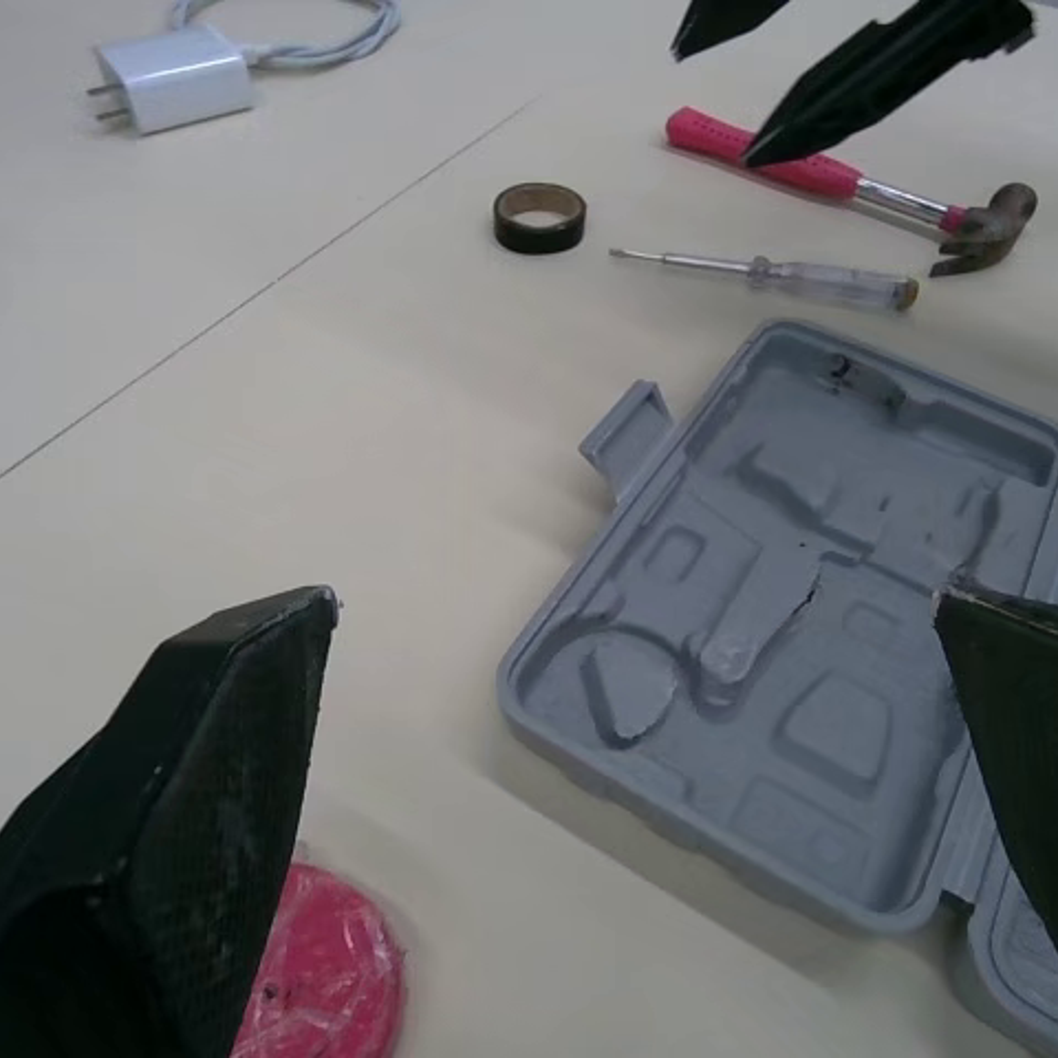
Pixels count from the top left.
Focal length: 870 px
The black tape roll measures 41mm across.
